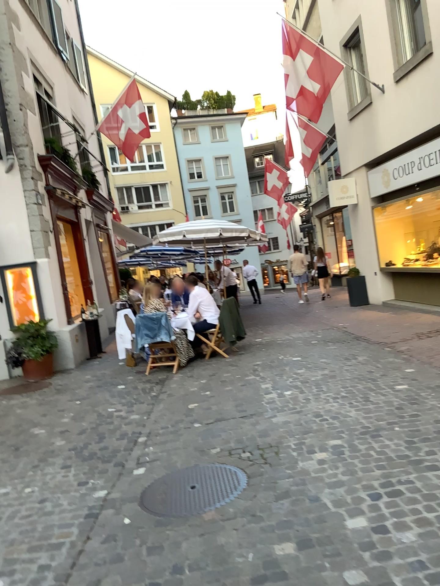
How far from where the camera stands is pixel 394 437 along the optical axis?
3.52m

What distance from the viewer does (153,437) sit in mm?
4383

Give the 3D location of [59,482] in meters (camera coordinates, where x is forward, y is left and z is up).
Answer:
(3.59, 1.17, -1.45)

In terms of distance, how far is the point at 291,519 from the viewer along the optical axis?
104 inches

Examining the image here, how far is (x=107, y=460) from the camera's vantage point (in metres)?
3.95

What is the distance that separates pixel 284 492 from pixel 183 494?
0.66m

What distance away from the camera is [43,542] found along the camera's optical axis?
2814 millimetres

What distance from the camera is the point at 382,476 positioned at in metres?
2.96

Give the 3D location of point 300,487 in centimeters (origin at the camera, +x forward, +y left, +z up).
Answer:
(299, -50, -123)

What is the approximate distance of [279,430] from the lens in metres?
4.02

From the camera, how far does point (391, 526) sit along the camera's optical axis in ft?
8.00

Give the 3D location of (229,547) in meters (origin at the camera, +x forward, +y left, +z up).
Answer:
(2.49, -0.05, -1.33)

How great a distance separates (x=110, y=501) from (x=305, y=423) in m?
1.68

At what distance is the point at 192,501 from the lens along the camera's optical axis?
10.0 ft
